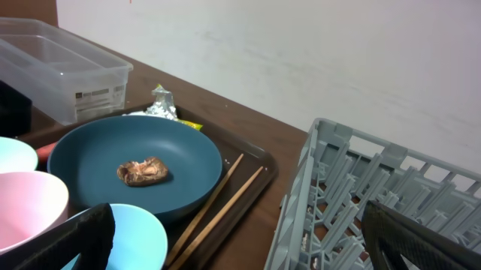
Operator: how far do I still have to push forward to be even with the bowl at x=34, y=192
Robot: 86mm
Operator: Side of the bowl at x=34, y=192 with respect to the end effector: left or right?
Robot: Left
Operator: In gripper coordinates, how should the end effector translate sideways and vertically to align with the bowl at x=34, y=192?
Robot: Left: 167mm, down: 54mm
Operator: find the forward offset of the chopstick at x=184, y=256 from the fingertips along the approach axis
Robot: 104mm
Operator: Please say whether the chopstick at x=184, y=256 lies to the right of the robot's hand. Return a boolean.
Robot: False
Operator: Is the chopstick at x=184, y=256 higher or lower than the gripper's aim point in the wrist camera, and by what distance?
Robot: Down: 149mm
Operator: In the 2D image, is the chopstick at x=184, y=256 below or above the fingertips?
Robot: Below
